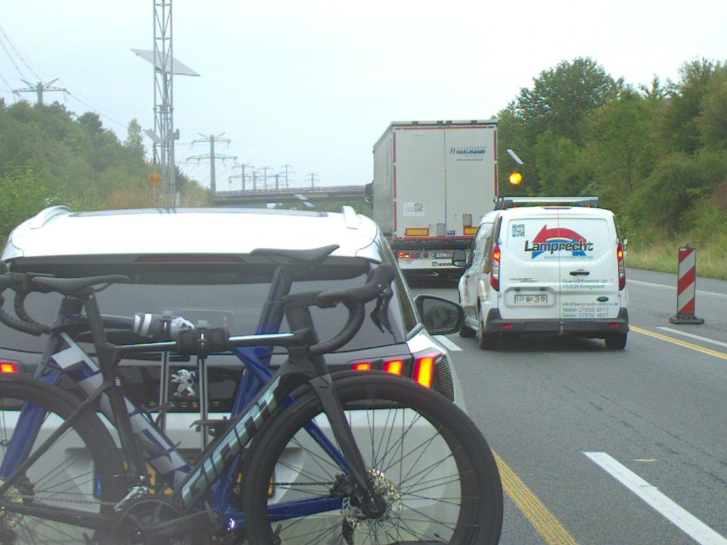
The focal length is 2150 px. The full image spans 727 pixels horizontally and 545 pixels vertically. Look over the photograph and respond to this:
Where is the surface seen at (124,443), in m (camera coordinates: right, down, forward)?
(-0.68, 0.48, 6.09)

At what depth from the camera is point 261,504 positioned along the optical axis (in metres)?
5.63

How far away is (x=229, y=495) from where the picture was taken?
18.6 ft

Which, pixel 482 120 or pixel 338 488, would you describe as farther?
pixel 482 120

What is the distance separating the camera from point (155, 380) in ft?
19.6

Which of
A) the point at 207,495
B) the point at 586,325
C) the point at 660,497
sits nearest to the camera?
the point at 207,495

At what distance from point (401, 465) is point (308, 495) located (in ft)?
0.92

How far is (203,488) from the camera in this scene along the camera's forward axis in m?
5.83

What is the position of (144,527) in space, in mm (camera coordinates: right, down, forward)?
(-563, 652, 5523)

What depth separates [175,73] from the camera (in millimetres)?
64775

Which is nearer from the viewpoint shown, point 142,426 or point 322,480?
point 142,426

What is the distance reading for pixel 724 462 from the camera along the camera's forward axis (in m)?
14.0

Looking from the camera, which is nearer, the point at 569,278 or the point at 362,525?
the point at 362,525

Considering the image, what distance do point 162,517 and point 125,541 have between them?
8.9 inches

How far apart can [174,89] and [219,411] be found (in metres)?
59.2

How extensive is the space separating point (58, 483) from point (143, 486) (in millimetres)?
436

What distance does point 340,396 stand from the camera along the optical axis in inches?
224

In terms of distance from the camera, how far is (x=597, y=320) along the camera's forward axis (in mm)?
25529

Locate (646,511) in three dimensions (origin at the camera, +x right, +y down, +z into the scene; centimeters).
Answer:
(151, 127, 1153)

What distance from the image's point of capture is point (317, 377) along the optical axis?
18.2 ft

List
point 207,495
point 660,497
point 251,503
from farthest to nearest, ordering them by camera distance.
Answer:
point 660,497 > point 251,503 > point 207,495

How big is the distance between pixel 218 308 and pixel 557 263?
19.9 metres

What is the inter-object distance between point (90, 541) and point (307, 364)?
3.05 feet
